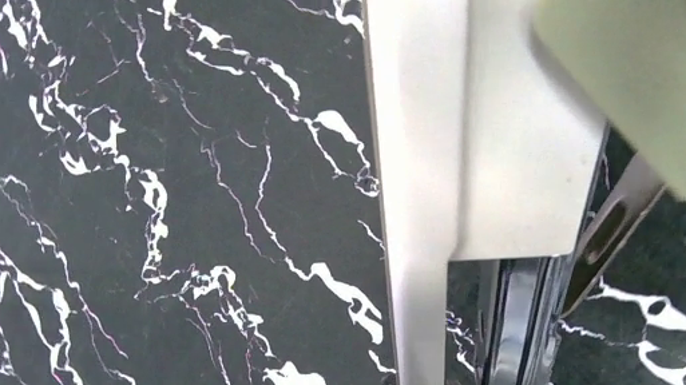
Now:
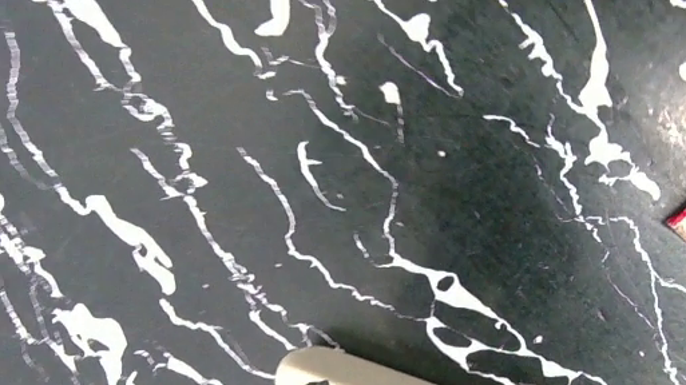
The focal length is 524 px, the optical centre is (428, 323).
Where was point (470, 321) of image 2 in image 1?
[684, 342]
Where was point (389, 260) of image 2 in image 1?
[599, 291]
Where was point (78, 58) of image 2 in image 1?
[320, 156]
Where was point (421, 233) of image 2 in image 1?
[630, 263]
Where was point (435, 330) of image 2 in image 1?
[648, 354]
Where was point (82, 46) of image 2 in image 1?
[325, 146]
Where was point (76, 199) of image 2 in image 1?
[301, 268]
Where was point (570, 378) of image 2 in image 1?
out of view
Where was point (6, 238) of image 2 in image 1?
[232, 308]
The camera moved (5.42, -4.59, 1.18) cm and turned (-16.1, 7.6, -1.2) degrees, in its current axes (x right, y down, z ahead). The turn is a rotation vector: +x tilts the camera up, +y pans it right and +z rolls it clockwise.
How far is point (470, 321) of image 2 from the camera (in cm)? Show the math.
Match in image 1: (684, 342)
Lens distortion: small
With the camera's turn undone = (684, 342) rotated by (16.1, -7.6, 1.2) degrees = (609, 200)
Disparity in x = 609 - 470 = 139 px
Pixels from centre = 609 - 428 = 181 px
Depth = (focal length * move right - pixels from centre * move ahead) / disparity = (524 * 5.42 - 181 * 1.18) / 139 = (2840.08 - 213.58) / 139 = 2626.5 / 139 = 18.9 cm
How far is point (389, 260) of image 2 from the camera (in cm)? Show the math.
Match in image 1: (599, 291)
Lens distortion: small
With the camera's turn undone = (599, 291) rotated by (16.1, -7.6, 1.2) degrees = (534, 143)
Disparity in x = 534 - 389 = 145 px
Pixels from centre = 534 - 428 = 106 px
Depth = (focal length * move right - pixels from centre * move ahead) / disparity = (524 * 5.42 - 106 * 1.18) / 145 = (2840.08 - 125.08) / 145 = 2715 / 145 = 18.7 cm
